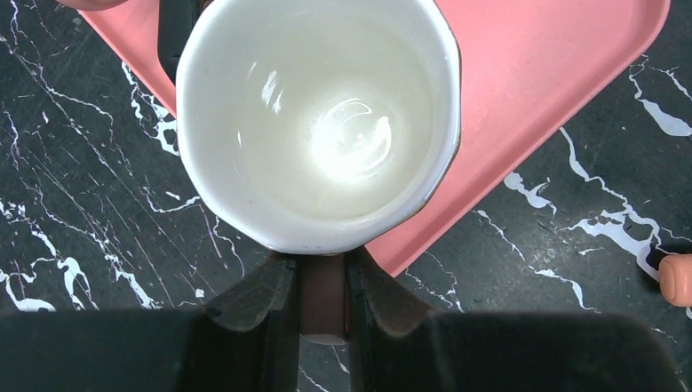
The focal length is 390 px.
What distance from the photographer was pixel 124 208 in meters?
0.248

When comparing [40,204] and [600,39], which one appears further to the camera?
[40,204]

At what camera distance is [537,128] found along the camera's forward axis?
19.6 cm

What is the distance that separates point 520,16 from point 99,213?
282 mm

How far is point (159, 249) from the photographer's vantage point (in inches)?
9.65

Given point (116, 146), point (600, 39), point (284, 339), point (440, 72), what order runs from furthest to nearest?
1. point (116, 146)
2. point (600, 39)
3. point (440, 72)
4. point (284, 339)

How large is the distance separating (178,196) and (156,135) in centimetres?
4.2

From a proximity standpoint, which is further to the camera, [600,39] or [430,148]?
[600,39]

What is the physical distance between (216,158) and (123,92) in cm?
17.8

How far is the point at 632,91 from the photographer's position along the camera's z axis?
0.192 meters

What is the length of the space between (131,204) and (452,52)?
0.753ft

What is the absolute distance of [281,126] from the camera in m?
0.129

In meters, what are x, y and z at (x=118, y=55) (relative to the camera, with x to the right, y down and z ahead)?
(-0.139, -0.086, 0.227)

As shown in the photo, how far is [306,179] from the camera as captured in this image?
0.435ft

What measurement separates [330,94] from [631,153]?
6.20 inches

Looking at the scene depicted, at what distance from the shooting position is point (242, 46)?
0.113 metres

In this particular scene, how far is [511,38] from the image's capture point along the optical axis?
19.8 cm

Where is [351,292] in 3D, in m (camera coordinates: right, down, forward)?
(0.001, 0.023, 0.092)

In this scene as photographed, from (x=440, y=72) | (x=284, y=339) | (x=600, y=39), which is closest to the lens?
(x=284, y=339)

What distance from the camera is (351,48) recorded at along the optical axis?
12.4 centimetres

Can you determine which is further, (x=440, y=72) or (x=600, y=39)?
(x=600, y=39)

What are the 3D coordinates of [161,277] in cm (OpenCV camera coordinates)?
(-12.1, 5.4, 24.6)

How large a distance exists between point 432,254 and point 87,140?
9.32 inches
